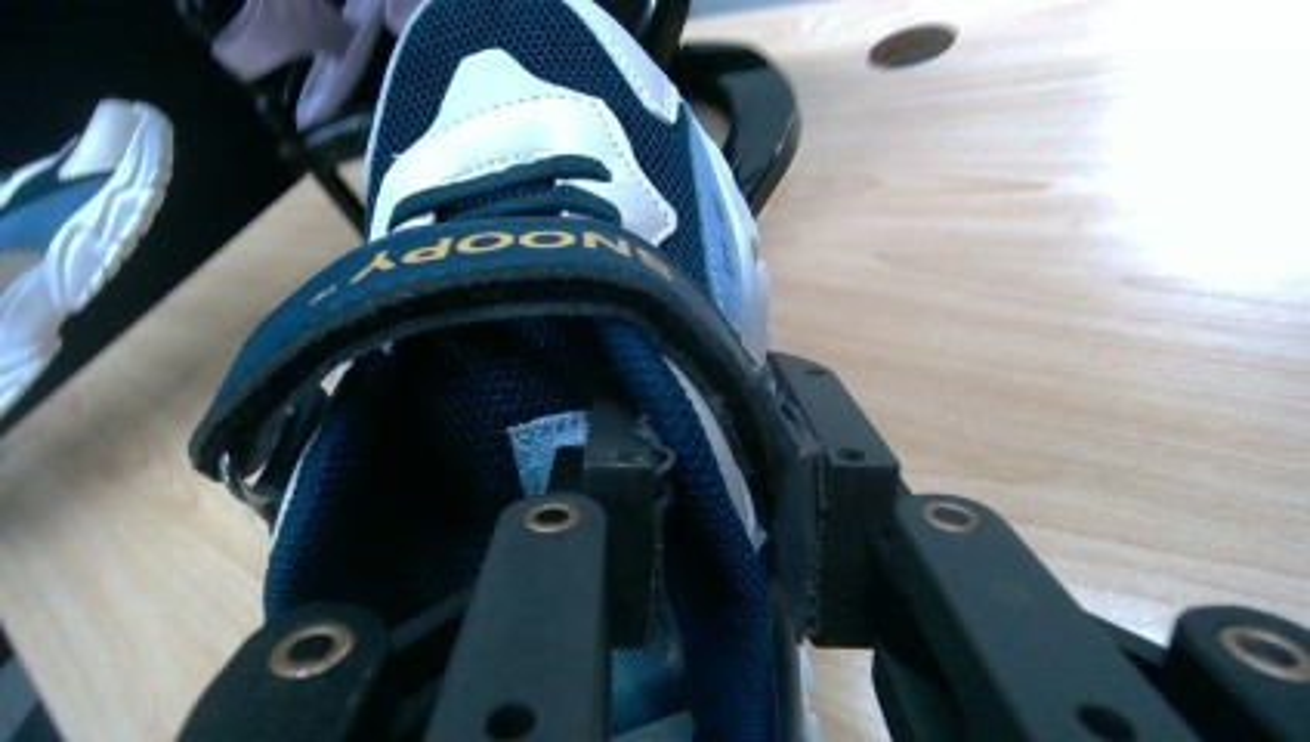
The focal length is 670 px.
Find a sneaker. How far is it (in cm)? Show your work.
Position in the image: (551, 279)
Edges: (233, 369), (761, 369)
Apparent size = 761 - 233 = 528 px
Actual size ~ 6.9 cm
Distance from the camera = focal length * actual size / apparent size = 670 * 6.9 / 528 = 8.8 cm
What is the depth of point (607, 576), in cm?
6.3
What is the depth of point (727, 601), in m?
0.092
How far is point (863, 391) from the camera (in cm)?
25.1
